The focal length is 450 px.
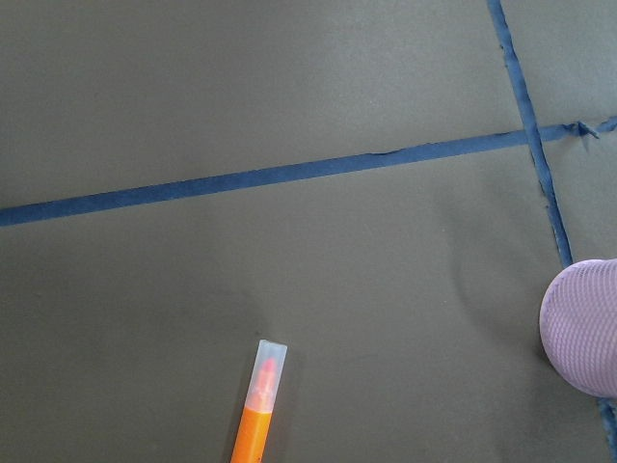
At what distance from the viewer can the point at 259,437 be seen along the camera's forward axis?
0.767ft

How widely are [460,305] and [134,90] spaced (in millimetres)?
234

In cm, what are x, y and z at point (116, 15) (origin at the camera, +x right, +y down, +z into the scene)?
(-11.9, -13.5, 27.6)

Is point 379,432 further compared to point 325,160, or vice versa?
point 325,160

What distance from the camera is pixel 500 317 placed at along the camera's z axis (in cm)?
26.9

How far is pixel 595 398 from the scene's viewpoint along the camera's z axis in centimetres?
26.8

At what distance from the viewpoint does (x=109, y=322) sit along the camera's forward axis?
0.245m

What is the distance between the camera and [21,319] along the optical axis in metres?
0.241

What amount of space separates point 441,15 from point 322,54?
0.087 m

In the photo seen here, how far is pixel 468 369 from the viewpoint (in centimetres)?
26.2

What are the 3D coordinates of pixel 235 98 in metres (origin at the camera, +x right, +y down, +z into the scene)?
(-0.045, -0.083, 0.275)

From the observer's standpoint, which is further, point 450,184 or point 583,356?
point 450,184

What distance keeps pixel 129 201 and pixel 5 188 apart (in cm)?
6.9

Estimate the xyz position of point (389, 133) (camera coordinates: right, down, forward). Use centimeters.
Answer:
(5.1, -6.3, 28.2)

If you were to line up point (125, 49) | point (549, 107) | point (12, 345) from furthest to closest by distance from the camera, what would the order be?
point (549, 107) > point (125, 49) > point (12, 345)

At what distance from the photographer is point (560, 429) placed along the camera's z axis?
0.859 ft

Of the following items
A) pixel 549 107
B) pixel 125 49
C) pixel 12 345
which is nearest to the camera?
pixel 12 345

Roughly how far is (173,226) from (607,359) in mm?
244

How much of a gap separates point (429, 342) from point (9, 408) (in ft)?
0.757

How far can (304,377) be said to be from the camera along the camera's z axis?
0.251m

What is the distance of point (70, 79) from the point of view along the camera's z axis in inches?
10.48

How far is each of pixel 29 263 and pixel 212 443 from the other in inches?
5.52

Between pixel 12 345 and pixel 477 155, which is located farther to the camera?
pixel 477 155
